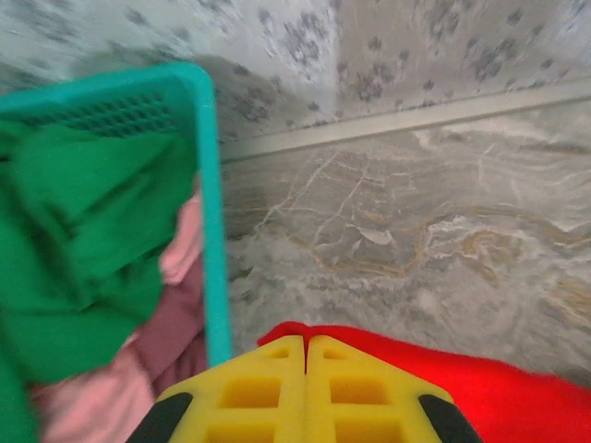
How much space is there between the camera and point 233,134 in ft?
1.272

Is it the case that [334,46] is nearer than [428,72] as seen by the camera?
Yes

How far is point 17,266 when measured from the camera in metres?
0.245

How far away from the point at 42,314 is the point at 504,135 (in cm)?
41.9

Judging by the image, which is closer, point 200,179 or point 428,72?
point 200,179

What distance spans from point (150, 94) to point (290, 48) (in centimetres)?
12.0

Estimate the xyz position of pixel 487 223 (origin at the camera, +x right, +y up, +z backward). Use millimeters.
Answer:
(165, -2, -318)

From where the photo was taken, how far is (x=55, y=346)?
0.257 meters

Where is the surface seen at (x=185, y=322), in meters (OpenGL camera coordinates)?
(-0.085, -0.075, -0.269)

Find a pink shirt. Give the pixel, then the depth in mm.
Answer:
(179, 249), 260 mm

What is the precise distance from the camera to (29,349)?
0.254m

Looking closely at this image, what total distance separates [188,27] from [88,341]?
242 mm

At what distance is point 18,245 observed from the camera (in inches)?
9.57

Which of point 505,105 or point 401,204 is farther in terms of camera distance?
point 505,105

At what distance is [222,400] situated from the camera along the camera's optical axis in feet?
0.210

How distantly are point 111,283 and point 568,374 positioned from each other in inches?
13.56

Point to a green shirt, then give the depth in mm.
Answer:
(83, 231), 223 mm

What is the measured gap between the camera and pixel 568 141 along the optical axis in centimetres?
33.6

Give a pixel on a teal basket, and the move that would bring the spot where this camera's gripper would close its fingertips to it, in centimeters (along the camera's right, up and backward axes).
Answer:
(210,185), offset (-6.2, 6.0, -15.0)

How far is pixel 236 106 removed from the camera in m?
0.351
